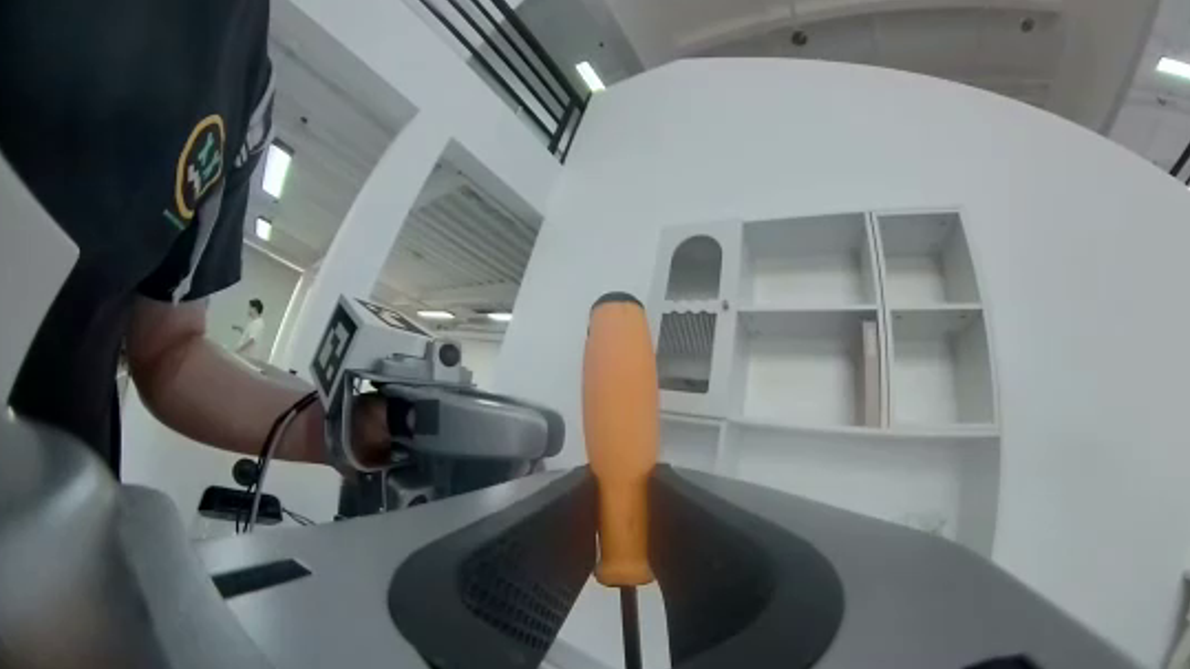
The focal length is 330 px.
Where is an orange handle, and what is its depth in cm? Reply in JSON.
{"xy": [621, 369], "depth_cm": 11.2}
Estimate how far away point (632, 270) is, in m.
1.560
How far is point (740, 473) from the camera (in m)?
1.007
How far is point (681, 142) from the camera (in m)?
1.801
